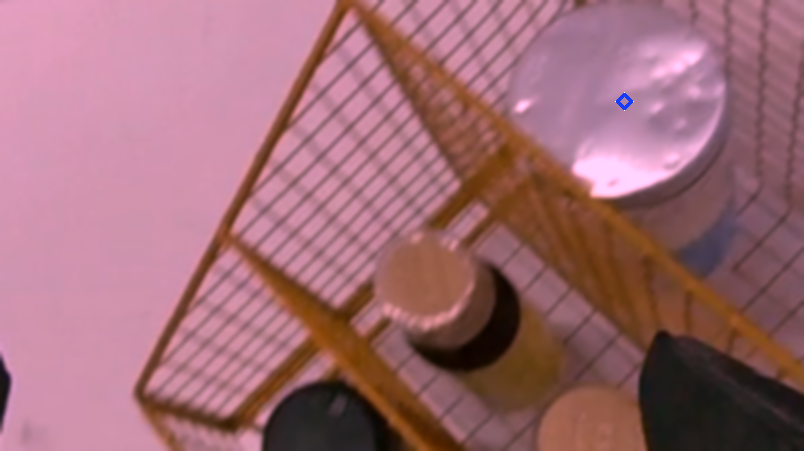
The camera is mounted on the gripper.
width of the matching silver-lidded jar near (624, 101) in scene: 2.6 inches
